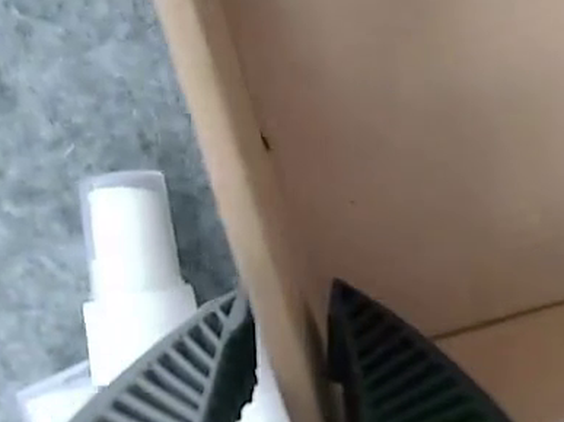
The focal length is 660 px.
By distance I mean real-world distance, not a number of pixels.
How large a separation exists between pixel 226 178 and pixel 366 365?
38mm

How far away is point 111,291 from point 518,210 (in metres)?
0.10

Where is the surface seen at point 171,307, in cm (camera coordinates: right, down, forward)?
(-2.2, 1.9, 13.2)

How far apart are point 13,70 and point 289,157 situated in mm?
61

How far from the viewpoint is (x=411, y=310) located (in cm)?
15.0

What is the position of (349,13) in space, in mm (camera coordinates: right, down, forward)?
(16, -46, 155)

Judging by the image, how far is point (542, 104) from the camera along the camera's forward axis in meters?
0.16

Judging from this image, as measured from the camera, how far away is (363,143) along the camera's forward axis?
15.2 centimetres

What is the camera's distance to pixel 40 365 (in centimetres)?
14.5

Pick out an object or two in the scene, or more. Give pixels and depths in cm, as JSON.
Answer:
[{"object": "cardboard box", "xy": [506, 72], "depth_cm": 15.5}]

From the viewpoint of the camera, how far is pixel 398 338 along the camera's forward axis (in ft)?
0.36

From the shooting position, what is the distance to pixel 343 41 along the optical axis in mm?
155

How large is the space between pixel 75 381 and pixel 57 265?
2.5 cm

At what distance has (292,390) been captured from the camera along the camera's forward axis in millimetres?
109

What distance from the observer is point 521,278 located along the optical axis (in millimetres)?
152
